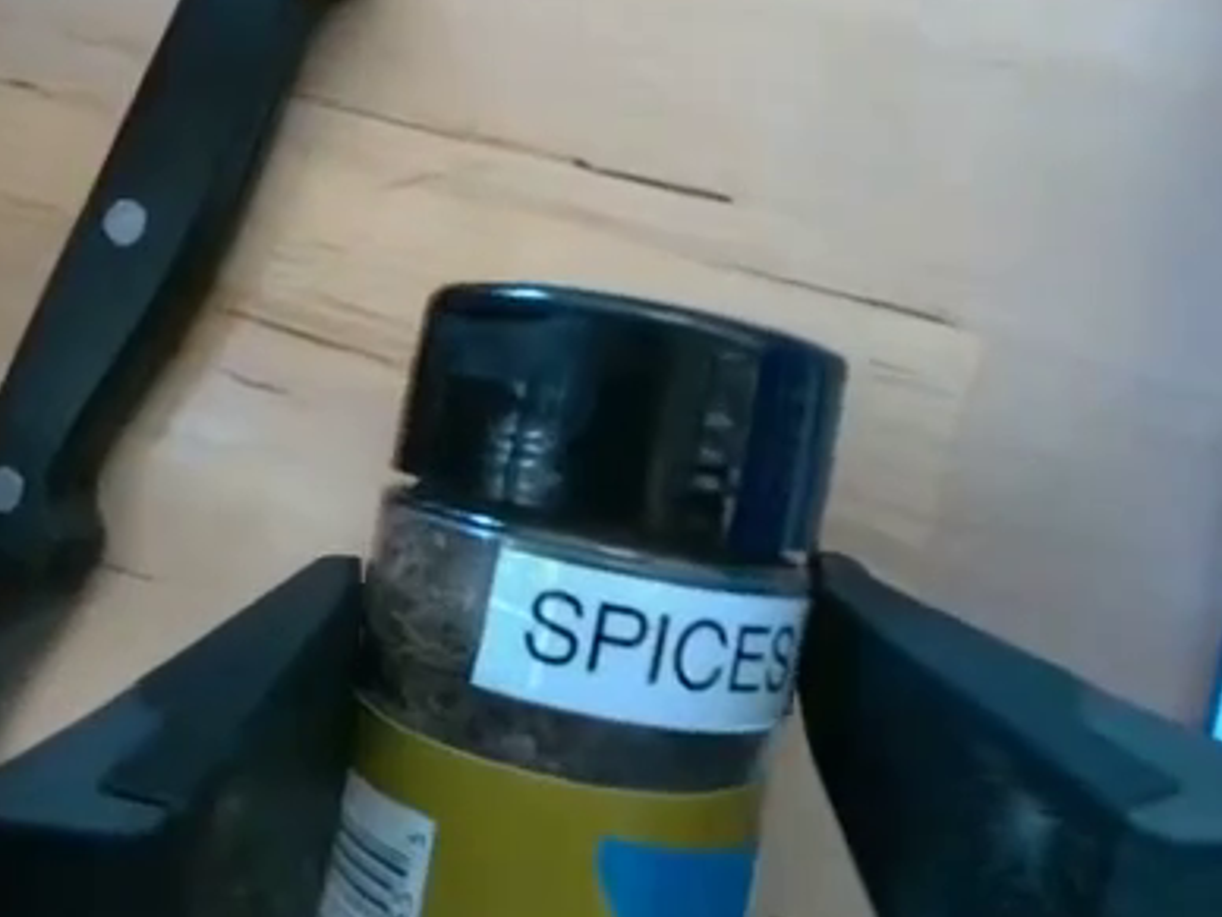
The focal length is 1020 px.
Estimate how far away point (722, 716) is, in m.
0.09
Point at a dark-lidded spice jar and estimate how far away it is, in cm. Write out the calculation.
Position in the image: (603, 512)
Endpoints: (369, 622), (791, 691)
Span in pixels = √((791 − 369)² + (691 − 622)²) = 428 px
True span ≈ 3.8 cm
Depth = focal length × true span ÷ span in pixels = 1020 × 3.8 ÷ 428 = 9.1 cm
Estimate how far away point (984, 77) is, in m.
0.12
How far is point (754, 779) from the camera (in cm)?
9.0
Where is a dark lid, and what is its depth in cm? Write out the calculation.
Position in the image: (625, 417)
Endpoints: (413, 375), (829, 461)
Span in pixels = √((829 − 413)² + (461 − 375)²) = 425 px
True span ≈ 3.8 cm
Depth = focal length × true span ÷ span in pixels = 1020 × 3.8 ÷ 425 = 9.1 cm
